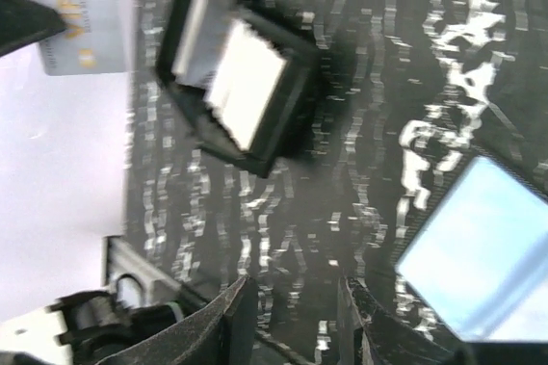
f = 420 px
Laterally, the white credit card located at [85, 50] lies away from the gripper tips by 15 centimetres left.
Looking down the gripper's axis, the fingertips are behind the white credit card located at [85, 50] by 20 centimetres.
